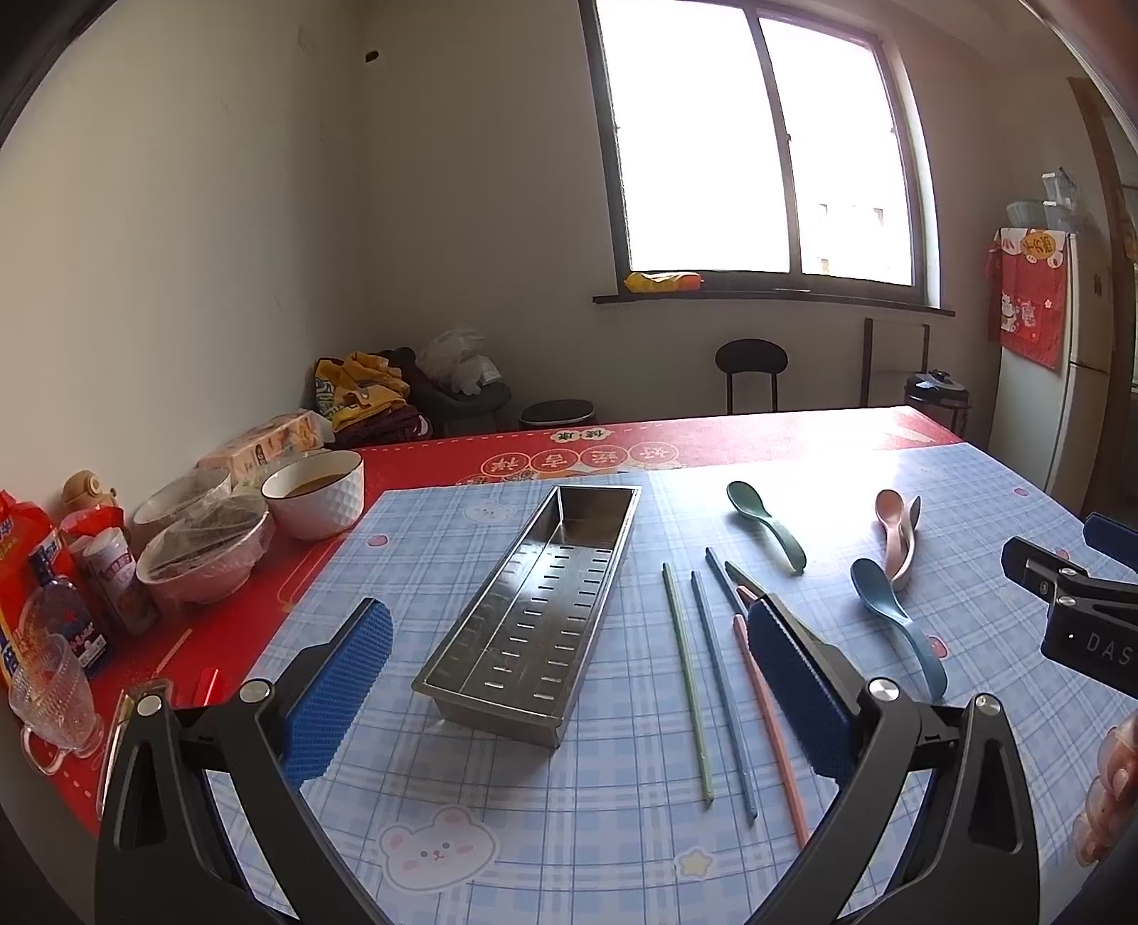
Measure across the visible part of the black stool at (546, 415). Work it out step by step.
Actual size ≈ 23.0 cm
Endpoints: (519, 418), (594, 410)
Size in pixels = √((594 − 519)² + (418 − 410)²) = 75 px
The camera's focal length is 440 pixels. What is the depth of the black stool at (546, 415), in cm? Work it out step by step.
Depth = focal length × actual size / size in pixels = 440 × 23.0 / 75 = 134.9 cm
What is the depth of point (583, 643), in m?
0.261
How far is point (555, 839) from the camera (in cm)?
17.1
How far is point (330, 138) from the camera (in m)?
0.935
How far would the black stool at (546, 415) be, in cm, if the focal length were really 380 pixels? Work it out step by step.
Depth = focal length × actual size / size in pixels = 380 × 23.0 / 75 = 116.5 cm
